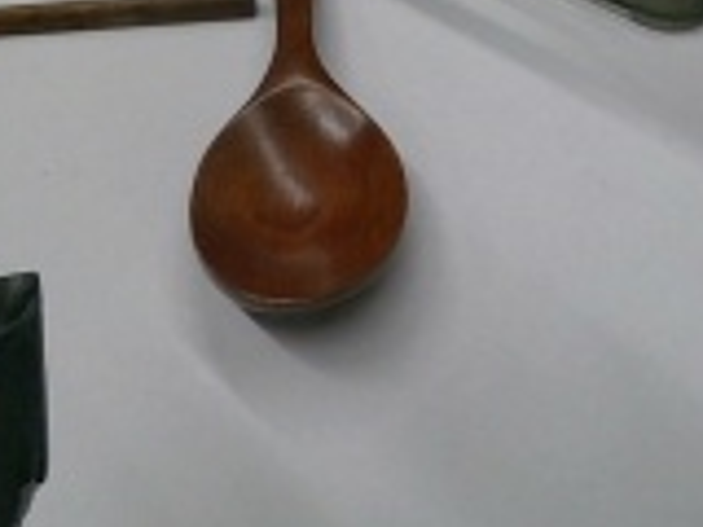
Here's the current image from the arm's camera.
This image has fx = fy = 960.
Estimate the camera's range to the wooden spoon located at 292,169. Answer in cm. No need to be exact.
19
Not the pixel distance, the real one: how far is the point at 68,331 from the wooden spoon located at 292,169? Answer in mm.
53
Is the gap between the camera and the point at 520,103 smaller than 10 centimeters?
No.
